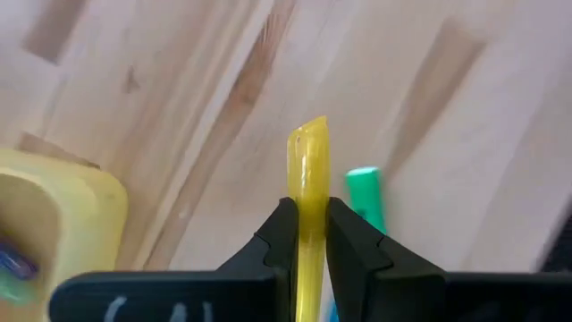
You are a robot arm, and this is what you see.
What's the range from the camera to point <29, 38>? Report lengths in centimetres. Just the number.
14.9
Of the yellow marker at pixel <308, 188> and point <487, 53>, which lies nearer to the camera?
yellow marker at pixel <308, 188>
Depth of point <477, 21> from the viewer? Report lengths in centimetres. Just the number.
17.0
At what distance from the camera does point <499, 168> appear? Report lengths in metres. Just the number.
0.180
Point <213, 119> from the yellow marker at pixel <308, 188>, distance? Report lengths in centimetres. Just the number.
8.4
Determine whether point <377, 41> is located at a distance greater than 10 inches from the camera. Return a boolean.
False
